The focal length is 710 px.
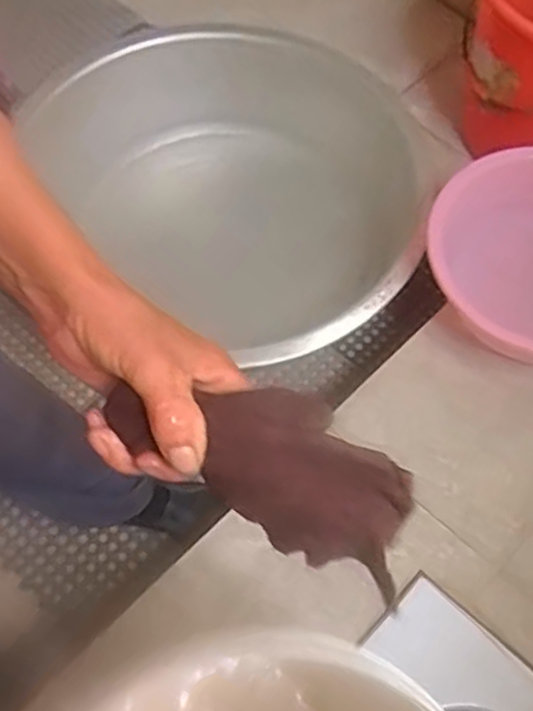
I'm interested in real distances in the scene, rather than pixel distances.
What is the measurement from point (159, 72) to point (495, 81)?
56.0 cm

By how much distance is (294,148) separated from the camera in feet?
4.070

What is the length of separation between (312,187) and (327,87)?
0.488 feet

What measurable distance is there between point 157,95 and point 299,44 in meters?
0.273

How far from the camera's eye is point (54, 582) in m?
0.986

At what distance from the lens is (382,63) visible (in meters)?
1.492

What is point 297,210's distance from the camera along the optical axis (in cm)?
126.0

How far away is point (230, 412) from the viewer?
331mm

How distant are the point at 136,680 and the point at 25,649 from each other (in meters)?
0.299

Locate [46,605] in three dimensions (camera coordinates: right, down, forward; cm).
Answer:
(-29.6, 34.3, 96.3)

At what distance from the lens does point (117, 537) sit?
100.5 centimetres

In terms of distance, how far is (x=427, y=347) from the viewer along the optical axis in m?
0.943

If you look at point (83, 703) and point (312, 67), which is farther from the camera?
point (312, 67)

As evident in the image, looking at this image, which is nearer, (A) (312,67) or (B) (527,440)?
(B) (527,440)

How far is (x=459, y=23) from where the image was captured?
136.0 centimetres

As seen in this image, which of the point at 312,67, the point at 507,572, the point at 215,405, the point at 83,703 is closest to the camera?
the point at 215,405

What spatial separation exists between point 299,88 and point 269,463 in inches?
39.61

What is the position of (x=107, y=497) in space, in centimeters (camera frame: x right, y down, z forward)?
(-18.9, 17.4, 86.5)

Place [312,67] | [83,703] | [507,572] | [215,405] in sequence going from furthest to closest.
1. [312,67]
2. [507,572]
3. [83,703]
4. [215,405]

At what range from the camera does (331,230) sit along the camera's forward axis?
122.9 centimetres

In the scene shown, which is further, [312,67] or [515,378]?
[312,67]

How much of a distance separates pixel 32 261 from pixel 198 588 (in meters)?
0.572

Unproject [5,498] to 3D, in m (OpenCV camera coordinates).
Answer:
(-0.362, 0.207, 1.029)
